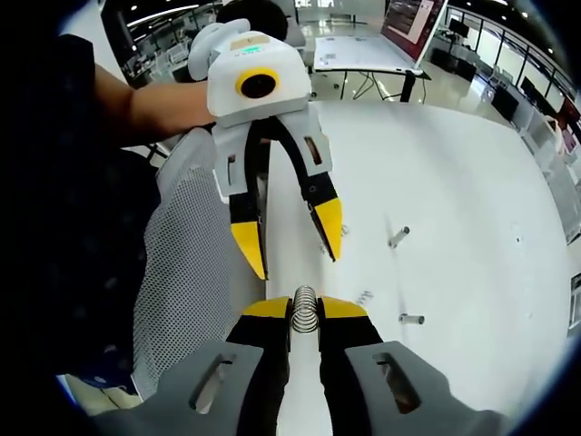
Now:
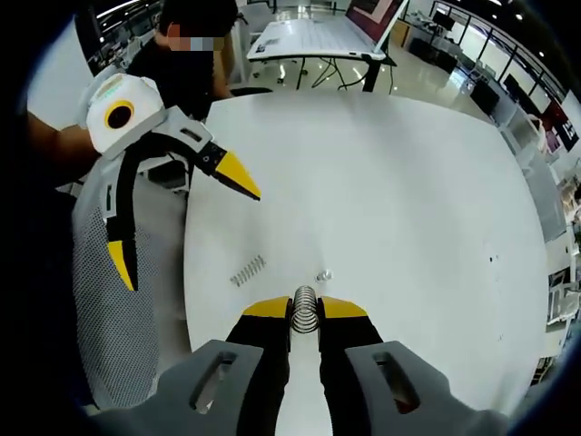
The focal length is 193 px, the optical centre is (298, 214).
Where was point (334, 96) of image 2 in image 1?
[379, 106]
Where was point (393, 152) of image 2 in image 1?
[433, 150]
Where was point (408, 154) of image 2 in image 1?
[445, 153]
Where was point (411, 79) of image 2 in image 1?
[435, 89]
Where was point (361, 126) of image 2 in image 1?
[407, 130]
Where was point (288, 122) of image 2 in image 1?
[349, 125]
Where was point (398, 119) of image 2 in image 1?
[434, 125]
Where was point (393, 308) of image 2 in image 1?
[448, 269]
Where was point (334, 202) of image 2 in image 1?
[396, 185]
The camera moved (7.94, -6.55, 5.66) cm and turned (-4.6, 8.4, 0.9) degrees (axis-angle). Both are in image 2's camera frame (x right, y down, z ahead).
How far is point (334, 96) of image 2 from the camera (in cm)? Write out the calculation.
Match in image 1: (379, 106)
Lens distortion: too large to triangulate
Depth: about 40.3 cm
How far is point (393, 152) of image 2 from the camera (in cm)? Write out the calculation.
Match in image 1: (433, 150)
Lens distortion: too large to triangulate
Depth: about 33.5 cm
